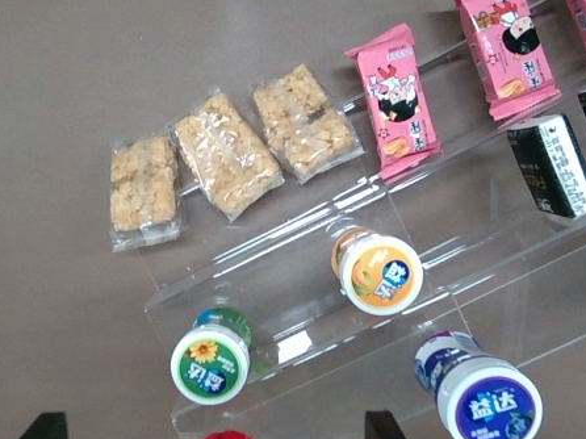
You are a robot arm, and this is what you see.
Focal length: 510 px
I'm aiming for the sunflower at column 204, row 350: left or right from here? Left
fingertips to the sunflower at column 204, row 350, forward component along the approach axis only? About 19.8 cm
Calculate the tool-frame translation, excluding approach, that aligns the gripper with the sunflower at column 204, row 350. 2.6 cm to the left and 4.8 cm down
